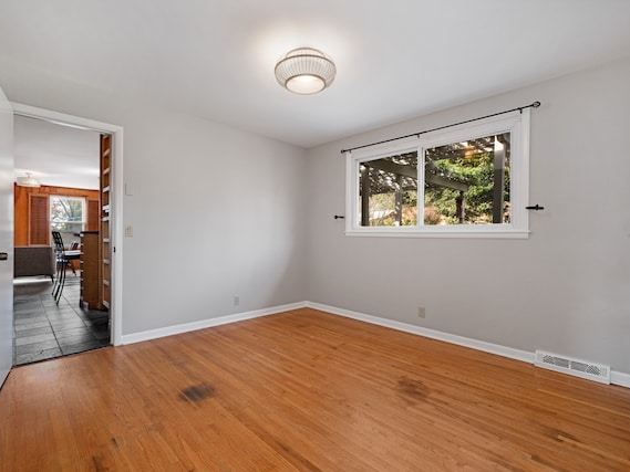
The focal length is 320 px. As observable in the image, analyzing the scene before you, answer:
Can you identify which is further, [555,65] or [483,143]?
[483,143]

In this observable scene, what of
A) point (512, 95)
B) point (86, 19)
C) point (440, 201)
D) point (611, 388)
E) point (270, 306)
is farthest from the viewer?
point (270, 306)

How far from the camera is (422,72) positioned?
2693mm

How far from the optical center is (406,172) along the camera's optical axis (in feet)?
12.9

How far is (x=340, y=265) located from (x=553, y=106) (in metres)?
2.89

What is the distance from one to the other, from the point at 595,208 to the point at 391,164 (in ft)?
6.89

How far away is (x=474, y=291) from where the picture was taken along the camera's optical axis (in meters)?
3.25

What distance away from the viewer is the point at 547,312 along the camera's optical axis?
2809 millimetres

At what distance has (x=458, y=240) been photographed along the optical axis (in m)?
3.37

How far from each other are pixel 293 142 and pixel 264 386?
11.3ft

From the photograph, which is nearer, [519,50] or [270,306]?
[519,50]

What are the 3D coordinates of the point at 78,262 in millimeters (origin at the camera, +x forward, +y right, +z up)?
(9454, -7115, -799)

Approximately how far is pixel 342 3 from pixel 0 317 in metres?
3.06

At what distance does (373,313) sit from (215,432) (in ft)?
8.79

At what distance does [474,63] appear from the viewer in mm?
2557

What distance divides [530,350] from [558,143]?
1834 millimetres

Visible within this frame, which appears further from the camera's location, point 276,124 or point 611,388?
point 276,124

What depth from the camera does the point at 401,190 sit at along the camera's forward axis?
158 inches

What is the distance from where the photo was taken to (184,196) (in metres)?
3.61

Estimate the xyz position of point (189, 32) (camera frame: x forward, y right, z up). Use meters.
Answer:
(2.17, -0.86, 1.39)

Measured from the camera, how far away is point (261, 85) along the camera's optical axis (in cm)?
292

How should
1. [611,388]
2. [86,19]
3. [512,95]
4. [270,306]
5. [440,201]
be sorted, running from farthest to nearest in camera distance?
[270,306]
[440,201]
[512,95]
[611,388]
[86,19]

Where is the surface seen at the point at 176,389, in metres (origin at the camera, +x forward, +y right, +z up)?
(2.27, -0.99, -1.10)
